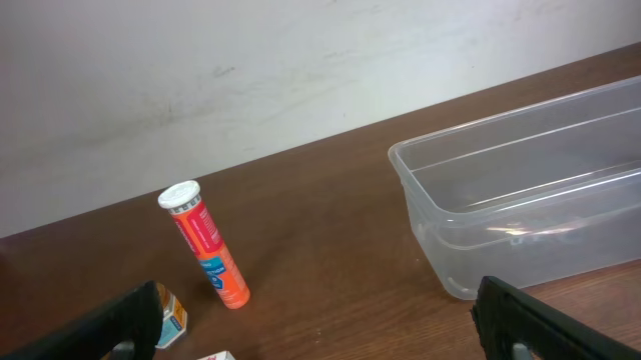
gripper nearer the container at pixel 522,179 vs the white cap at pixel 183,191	white cap
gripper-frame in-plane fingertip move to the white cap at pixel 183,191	left: 11.2 cm, down: 5.2 cm
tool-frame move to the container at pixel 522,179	right: 21.8 cm, down: 8.0 cm, forward: 24.4 cm
